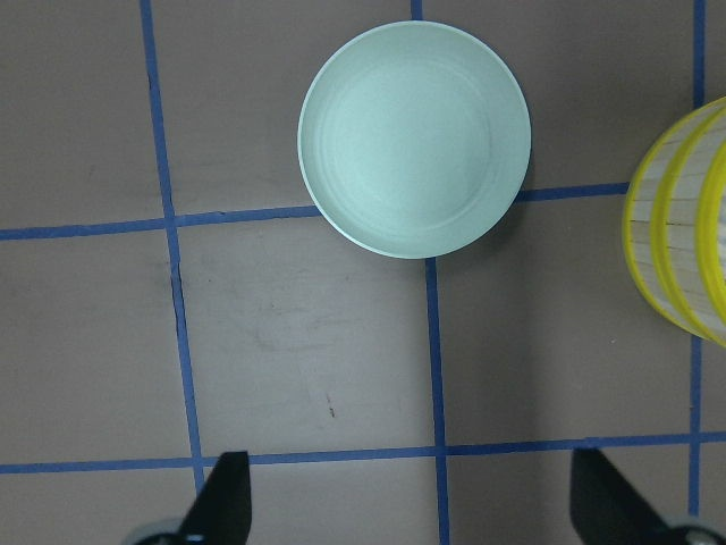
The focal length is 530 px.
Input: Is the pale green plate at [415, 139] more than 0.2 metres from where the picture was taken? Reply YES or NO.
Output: YES.
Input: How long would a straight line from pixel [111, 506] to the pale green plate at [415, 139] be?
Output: Somewhere around 0.470 metres.
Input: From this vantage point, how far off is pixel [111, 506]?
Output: Maybe 0.530 metres.
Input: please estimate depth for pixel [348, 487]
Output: Maybe 0.518 metres.
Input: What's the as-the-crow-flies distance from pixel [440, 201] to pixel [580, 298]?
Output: Around 0.157 metres.
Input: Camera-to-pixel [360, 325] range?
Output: Estimated at 0.498 metres.
